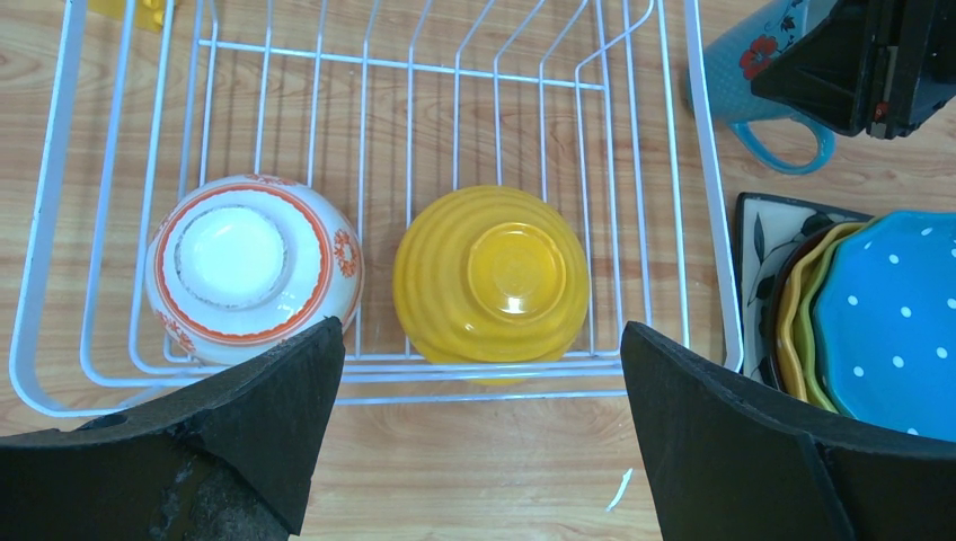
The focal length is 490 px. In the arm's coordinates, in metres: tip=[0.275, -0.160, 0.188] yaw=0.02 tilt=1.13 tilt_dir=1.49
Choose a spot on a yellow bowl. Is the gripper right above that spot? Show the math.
Yellow bowl: at (489, 281)
Spot straight below the gripper: (429, 358)
Error right in the image ≈ 0.025 m
Error up in the image ≈ 0.039 m
Image right, in the arm's axes = (cos(yaw), sin(yaw)) = (cos(0.02), sin(0.02)) = (1.000, 0.020)
Image up, in the arm's axes = (-sin(yaw), cos(yaw)) = (-0.020, 1.000)
Move = error right × image right + error up × image up = 0.025 × (1.000, 0.020) + 0.039 × (-0.020, 1.000) = (0.024, 0.040) m
Goal = tip + move = (0.275, -0.160) + (0.024, 0.040) = (0.299, -0.120) m
Distance to move = √(0.024² + 0.040²) = 0.047 m
Lined up (within 0.02 m)? 0.047 ≥ 0.02, so no
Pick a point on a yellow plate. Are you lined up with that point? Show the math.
Yellow plate: at (791, 371)
Spot straight below the gripper: (429, 358)
Error right in the image ≈ 0.241 m
Error up in the image ≈ -0.004 m
Image right, in the arm's axes = (cos(yaw), sin(yaw)) = (cos(0.02), sin(0.02)) = (1.000, 0.020)
Image up, in the arm's axes = (-sin(yaw), cos(yaw)) = (-0.020, 1.000)
Move = error right × image right + error up × image up = 0.241 × (1.000, 0.020) + (-0.004) × (-0.020, 1.000) = (0.241, 0.001) m
Goal = tip + move = (0.275, -0.160) + (0.241, 0.001) = (0.516, -0.159) m
Distance to move = √(0.241² + 0.001²) = 0.241 m
Lined up (within 0.02 m)? 0.241 ≥ 0.02, so no
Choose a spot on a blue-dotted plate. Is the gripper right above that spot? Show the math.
Blue-dotted plate: at (884, 310)
Spot straight below the gripper: (429, 358)
Error right in the image ≈ 0.304 m
Error up in the image ≈ 0.037 m
Image right, in the arm's axes = (cos(yaw), sin(yaw)) = (cos(0.02), sin(0.02)) = (1.000, 0.020)
Image up, in the arm's axes = (-sin(yaw), cos(yaw)) = (-0.020, 1.000)
Move = error right × image right + error up × image up = 0.304 × (1.000, 0.020) + 0.037 × (-0.020, 1.000) = (0.303, 0.043) m
Goal = tip + move = (0.275, -0.160) + (0.303, 0.043) = (0.578, -0.117) m
Distance to move = √(0.303² + 0.043²) = 0.306 m
Lined up (within 0.02 m)? 0.306 ≥ 0.02, so no
